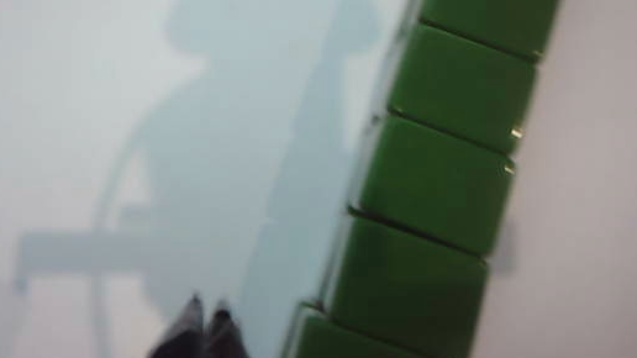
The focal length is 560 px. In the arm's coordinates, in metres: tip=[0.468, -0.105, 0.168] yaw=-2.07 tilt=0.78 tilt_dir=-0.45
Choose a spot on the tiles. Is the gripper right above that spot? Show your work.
Tiles: at (466, 87)
Where the gripper would land: (250, 287)
Offset right in the picture ≈ 0.073 m
Offset up in the picture ≈ 0.067 m
Picture right, in the arm's axes = (cos(yaw), sin(yaw)) = (cos(-2.07), sin(-2.07)) = (-0.479, -0.878)
Picture up, in the arm's axes = (-sin(yaw), cos(yaw)) = (0.878, -0.479)
Move = offset right · picture right + offset up · picture up = 0.073 · (-0.479, -0.878) + 0.067 · (0.878, -0.479) = (0.024, -0.096) m
New position = tip + move = (0.468, -0.105) + (0.024, -0.096) = (0.492, -0.201) m
Length of the move = √(0.024² + (-0.096)²) = 0.099 m
Lined up (within 0.02 m)? 0.099 ≥ 0.02, so no
